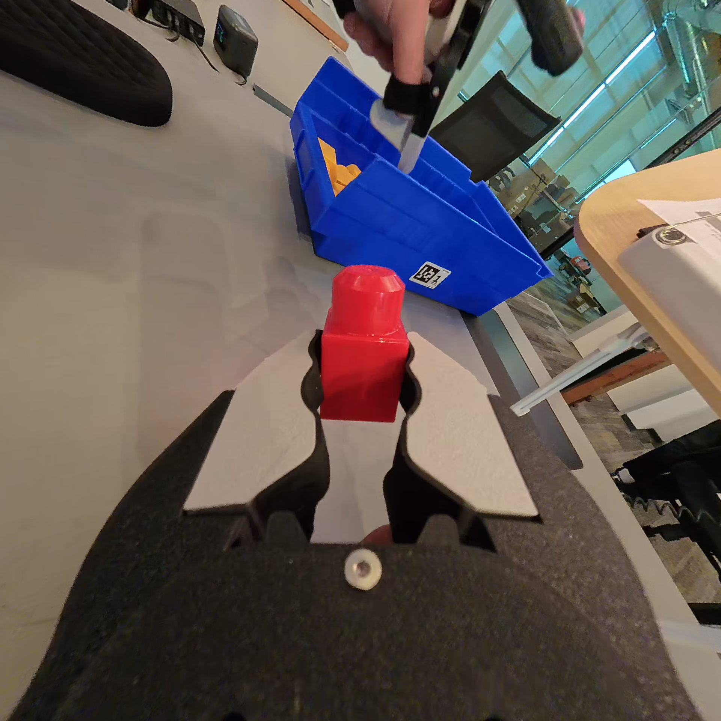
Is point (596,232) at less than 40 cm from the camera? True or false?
true
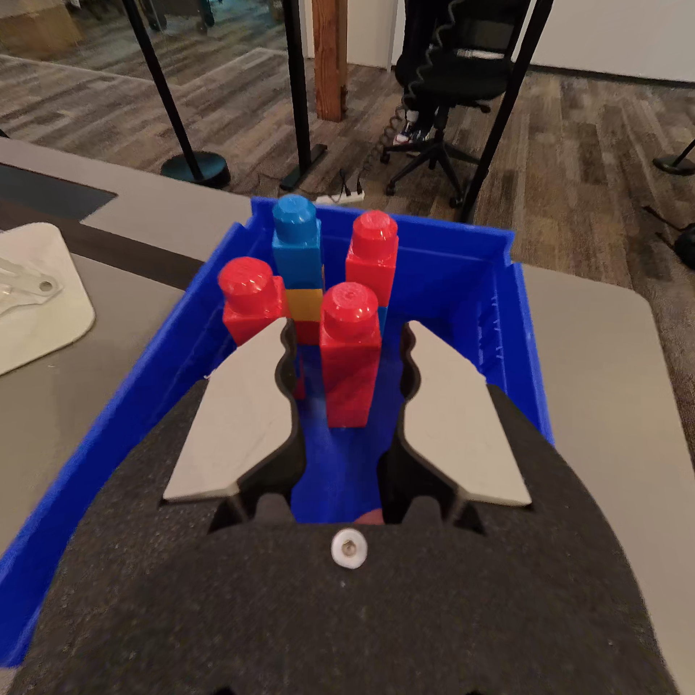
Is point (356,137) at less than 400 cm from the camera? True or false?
true
